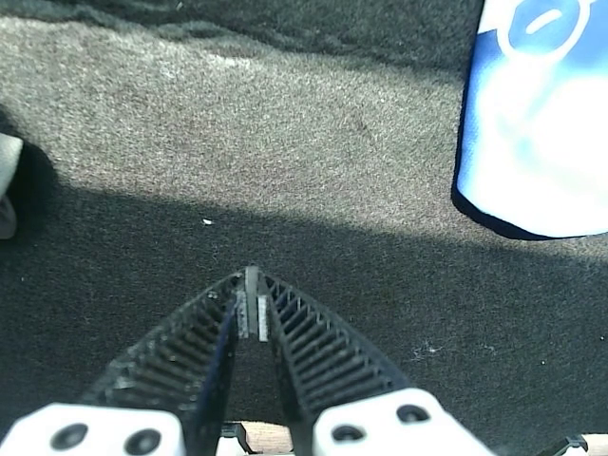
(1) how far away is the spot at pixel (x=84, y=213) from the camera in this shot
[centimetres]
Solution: The spot at pixel (x=84, y=213) sits about 19.2 cm away.
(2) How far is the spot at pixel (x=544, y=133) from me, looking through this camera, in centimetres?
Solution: It's about 17.2 cm away.
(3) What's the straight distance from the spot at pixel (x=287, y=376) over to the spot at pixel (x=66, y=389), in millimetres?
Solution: They're about 185 mm apart.
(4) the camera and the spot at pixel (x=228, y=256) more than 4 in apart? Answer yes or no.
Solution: Yes.
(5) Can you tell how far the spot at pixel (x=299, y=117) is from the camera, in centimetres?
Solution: Maybe 17.8 cm.
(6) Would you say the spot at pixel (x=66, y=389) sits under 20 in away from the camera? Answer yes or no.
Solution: Yes.
